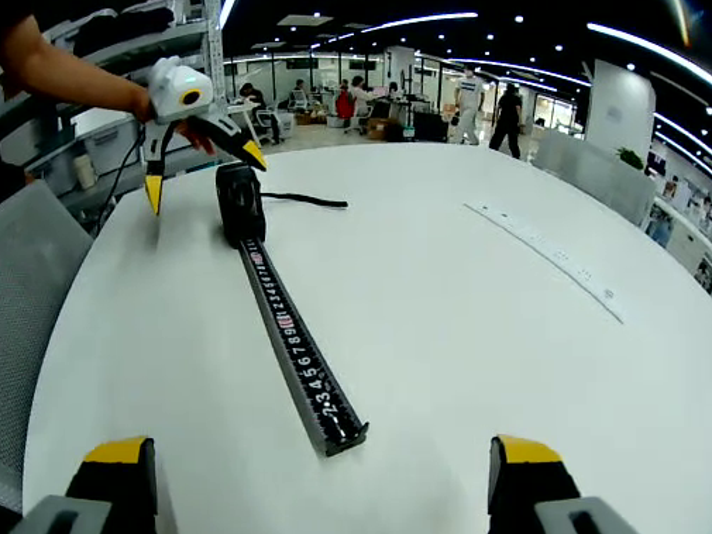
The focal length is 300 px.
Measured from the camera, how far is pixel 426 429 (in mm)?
158

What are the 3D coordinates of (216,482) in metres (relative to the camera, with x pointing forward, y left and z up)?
(0.119, 0.075, -0.118)

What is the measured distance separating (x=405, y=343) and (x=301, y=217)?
235mm

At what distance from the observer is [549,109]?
434.1 cm

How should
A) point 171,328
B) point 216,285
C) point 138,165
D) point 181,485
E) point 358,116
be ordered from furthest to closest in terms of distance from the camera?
1. point 358,116
2. point 138,165
3. point 216,285
4. point 171,328
5. point 181,485

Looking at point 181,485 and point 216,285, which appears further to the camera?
point 216,285

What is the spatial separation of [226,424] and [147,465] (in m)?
0.087

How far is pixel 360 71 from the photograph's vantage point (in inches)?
218.62

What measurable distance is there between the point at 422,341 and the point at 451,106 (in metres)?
6.130

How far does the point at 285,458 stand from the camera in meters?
0.138

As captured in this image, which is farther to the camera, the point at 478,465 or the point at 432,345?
the point at 432,345

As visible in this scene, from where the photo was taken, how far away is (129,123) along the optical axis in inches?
36.56

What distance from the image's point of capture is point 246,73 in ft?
16.096

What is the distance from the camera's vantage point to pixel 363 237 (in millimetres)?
344

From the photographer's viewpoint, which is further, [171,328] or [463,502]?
[171,328]

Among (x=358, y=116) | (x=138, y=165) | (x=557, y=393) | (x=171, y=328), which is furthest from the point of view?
(x=358, y=116)

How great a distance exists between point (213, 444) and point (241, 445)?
1.8 centimetres

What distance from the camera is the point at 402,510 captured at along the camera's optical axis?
0.380 ft

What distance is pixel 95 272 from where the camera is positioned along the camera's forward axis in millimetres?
277

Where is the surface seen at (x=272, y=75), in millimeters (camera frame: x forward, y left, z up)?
(5115, 1583, 4061)

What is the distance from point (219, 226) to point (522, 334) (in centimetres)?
37.1

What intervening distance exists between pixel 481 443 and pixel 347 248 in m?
0.232

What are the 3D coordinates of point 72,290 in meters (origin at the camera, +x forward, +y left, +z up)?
(0.244, 0.349, -0.016)
